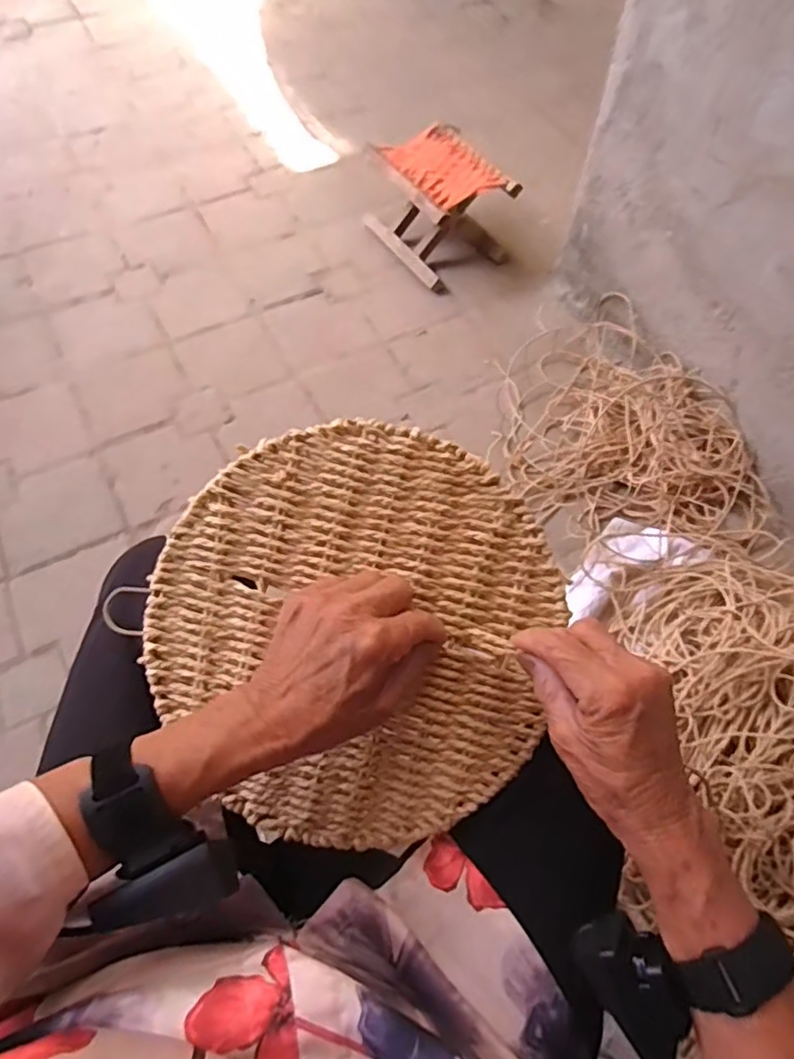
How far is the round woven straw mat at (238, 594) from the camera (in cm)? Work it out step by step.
Edge pixels: (358, 420), (358, 852)
True size ≈ 29.4 cm
Size in the image = 852 − 420 = 432 px
Focal length ≈ 610 px
Distance = focal length × true size / size in the image = 610 × 29.4 / 432 = 41.5 cm
